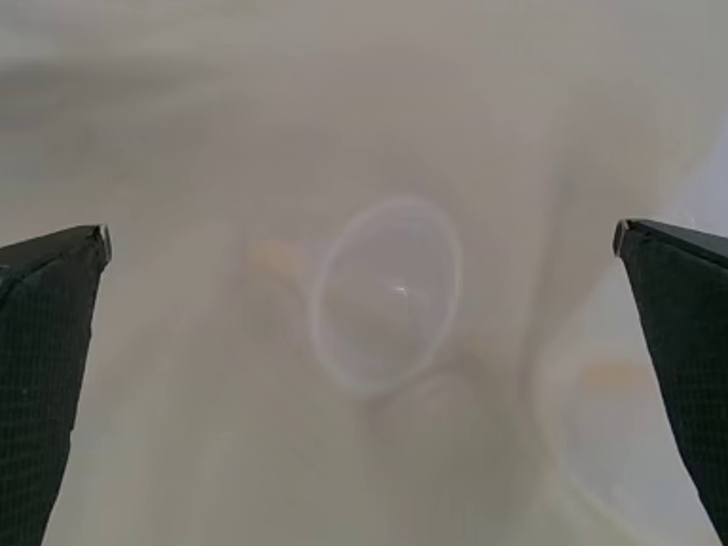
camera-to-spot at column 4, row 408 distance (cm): 6.9
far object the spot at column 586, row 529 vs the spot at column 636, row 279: spot at column 586, row 529
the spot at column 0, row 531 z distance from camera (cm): 7.0
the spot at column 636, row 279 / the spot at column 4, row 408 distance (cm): 7.8
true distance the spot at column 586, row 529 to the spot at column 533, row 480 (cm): 1.9
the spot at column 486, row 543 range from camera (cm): 20.2
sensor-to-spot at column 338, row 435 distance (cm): 22.2
